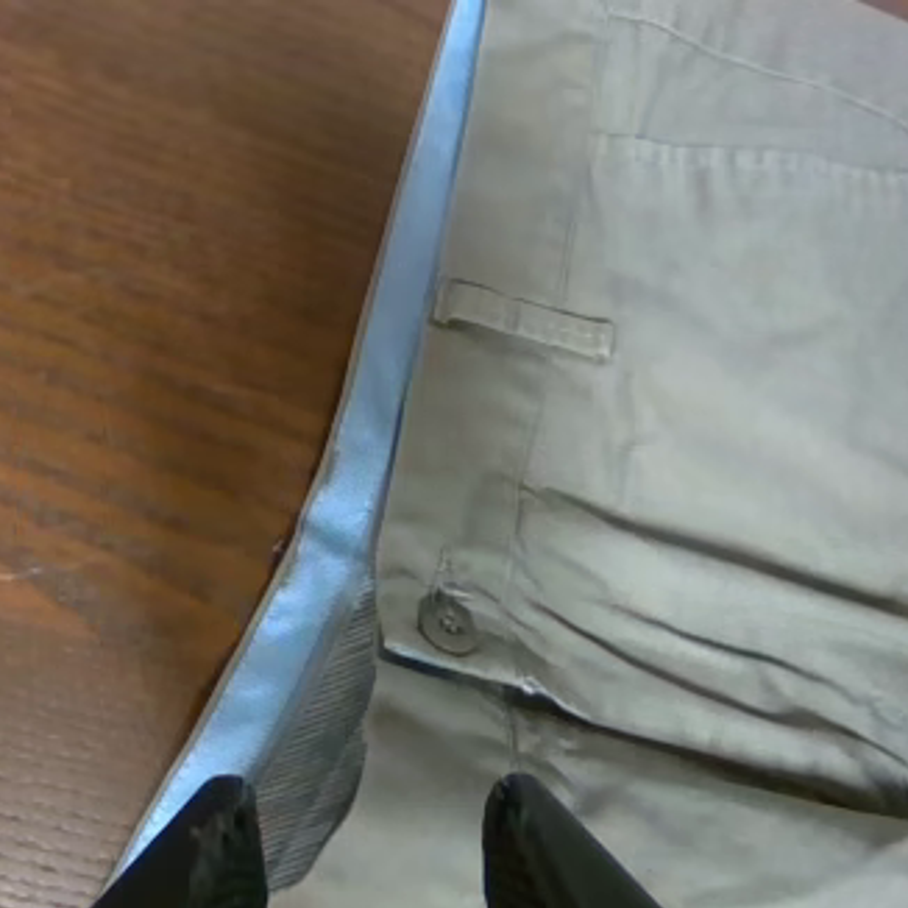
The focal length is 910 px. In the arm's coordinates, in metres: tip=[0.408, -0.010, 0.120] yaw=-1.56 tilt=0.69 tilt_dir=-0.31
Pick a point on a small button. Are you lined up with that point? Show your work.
Small button: pixel (444, 622)
Spot straight below the gripper: (239, 742)
Offset right in the image ~ 0.050 m
Offset up in the image ~ 0.029 m
Image right, in the arm's axes = (cos(yaw), sin(yaw)) = (cos(-1.56), sin(-1.56)) = (0.011, -1.000)
Image up, in the arm's axes = (-sin(yaw), cos(yaw)) = (1.000, 0.011)
Move = offset right * image right + offset up * image up = 0.050 * (0.011, -1.000) + 0.029 * (1.000, 0.011) = (0.030, -0.050) m
Target = tip + move = (0.408, -0.010) + (0.030, -0.050) = (0.438, -0.060) m
Length of the move = sqrt(0.030**2 + (-0.050)**2) = 0.058 m
Lined up (within 0.02 m)? 0.058 >= 0.02, so no
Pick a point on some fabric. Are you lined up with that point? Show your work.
Fabric: pixel (823, 502)
Spot straight below the gripper: (239, 742)
Offset right in the image ~ 0.168 m
Offset up in the image ~ 0.066 m
Image right, in the arm's axes = (cos(yaw), sin(yaw)) = (cos(-1.56), sin(-1.56)) = (0.011, -1.000)
Image up, in the arm's axes = (-sin(yaw), cos(yaw)) = (1.000, 0.011)
Move = offset right * image right + offset up * image up = 0.168 * (0.011, -1.000) + 0.066 * (1.000, 0.011) = (0.068, -0.167) m
Target = tip + move = (0.408, -0.010) + (0.068, -0.167) = (0.476, -0.177) m
Length of the move = sqrt(0.068**2 + (-0.167)**2) = 0.180 m
Lined up (within 0.02 m)? 0.180 >= 0.02, so no
